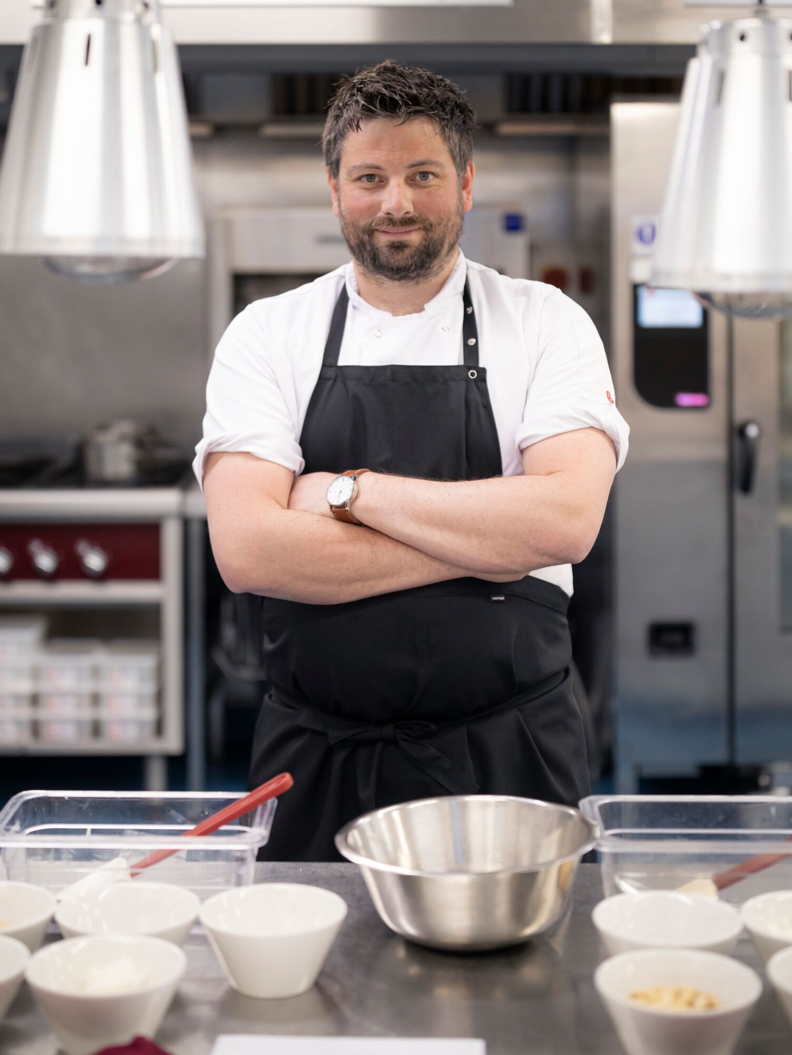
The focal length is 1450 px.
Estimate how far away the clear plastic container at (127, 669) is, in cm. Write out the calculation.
Edge pixels: (97, 666), (158, 666)
Physical span ≈ 18.1 cm
Apparent span = 158 - 97 = 61 px
Depth = focal length × physical span / apparent span = 1450 × 18.1 / 61 = 430.2 cm
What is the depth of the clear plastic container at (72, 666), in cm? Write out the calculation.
Edge pixels: (37, 666), (96, 666)
Physical span ≈ 17.4 cm
Apparent span = 96 - 37 = 59 px
Depth = focal length × physical span / apparent span = 1450 × 17.4 / 59 = 427.6 cm
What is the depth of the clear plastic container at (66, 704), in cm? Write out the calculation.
Edge pixels: (37, 705), (94, 704)
Physical span ≈ 16.8 cm
Apparent span = √((94 - 37)² + (705 - 704)²) = 57 px
Depth = focal length × physical span / apparent span = 1450 × 16.8 / 57 = 427.4 cm
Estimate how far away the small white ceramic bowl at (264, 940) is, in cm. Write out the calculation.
Edge pixels: (199, 915), (345, 915)
Physical span ≈ 13.1 cm
Apparent span = 345 - 199 = 146 px
Depth = focal length × physical span / apparent span = 1450 × 13.1 / 146 = 130.1 cm
